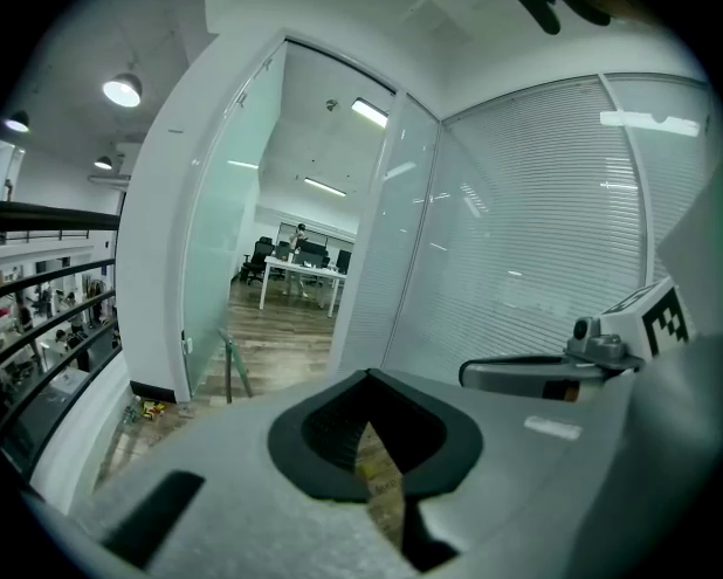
Seen from the camera, the handle @ column 228, row 363 lies at a depth of 45 cm.
The surface at column 428, row 170 is at a depth of 116 cm.
The direct distance between the handle @ column 228, row 363 and the surface at column 429, row 296 works out to 109 cm.
The direct distance between the surface at column 372, row 211 and the surface at column 229, row 202 works out to 106 cm.
The real-world distance between the surface at column 482, row 231 and the surface at column 483, row 356 is approximately 67 cm.
